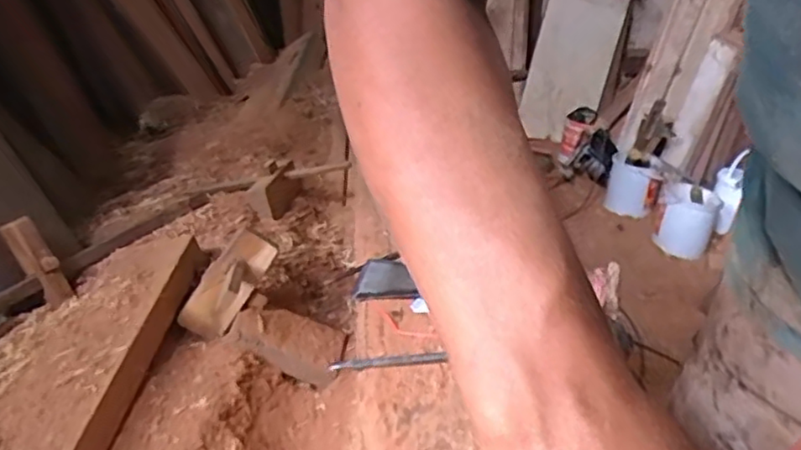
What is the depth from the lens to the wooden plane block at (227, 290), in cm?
77.8
